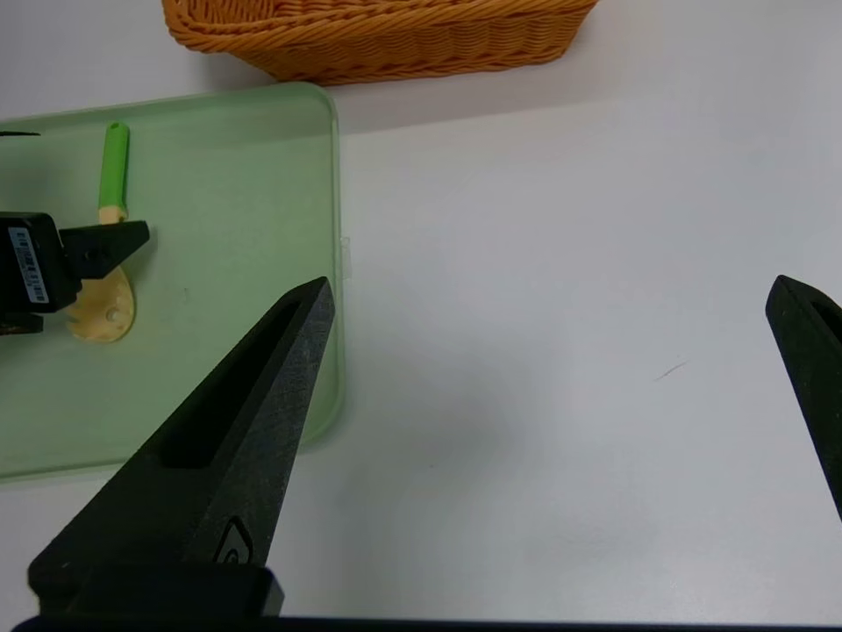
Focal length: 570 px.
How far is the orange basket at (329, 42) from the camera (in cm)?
37.3
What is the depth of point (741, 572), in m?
0.307
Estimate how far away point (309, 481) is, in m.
0.337
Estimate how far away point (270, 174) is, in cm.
40.8
